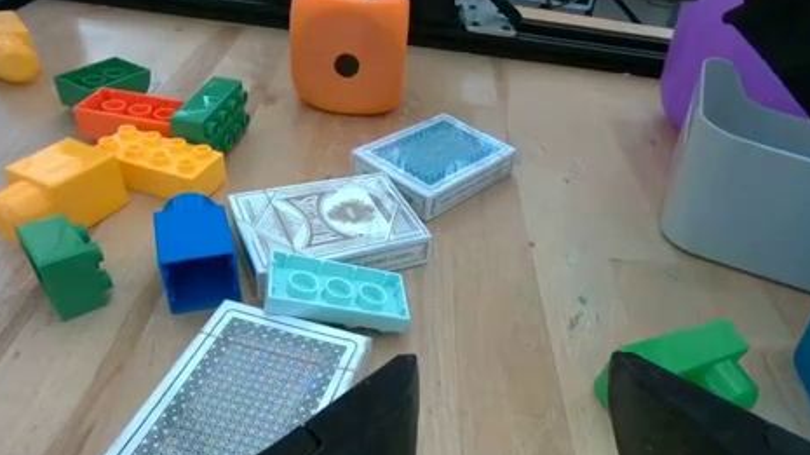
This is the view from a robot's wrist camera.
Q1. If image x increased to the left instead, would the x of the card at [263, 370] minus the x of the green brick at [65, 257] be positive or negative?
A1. negative

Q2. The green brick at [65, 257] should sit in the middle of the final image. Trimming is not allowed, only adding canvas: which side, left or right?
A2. left

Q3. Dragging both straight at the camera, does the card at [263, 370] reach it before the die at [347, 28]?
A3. yes

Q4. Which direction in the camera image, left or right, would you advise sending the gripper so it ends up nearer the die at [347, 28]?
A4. left

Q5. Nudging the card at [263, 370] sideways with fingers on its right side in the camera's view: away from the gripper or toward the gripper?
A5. away from the gripper

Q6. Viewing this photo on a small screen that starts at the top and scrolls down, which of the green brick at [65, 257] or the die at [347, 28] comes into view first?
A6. the die

